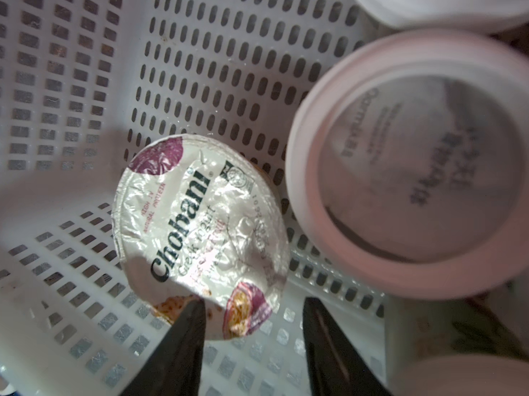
- How distant is the crinkled Chobani lid from the gripper fingertips? Answer in a sentence.
- It measures 0.04 metres.
- How far forward along the approach axis does the basket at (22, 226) sit relative to the gripper's fingertips? Tell me briefly.
- Still 0.06 metres.
- quick check: the basket left or right of the tool tip
Tell me briefly.
- Left, that's it.
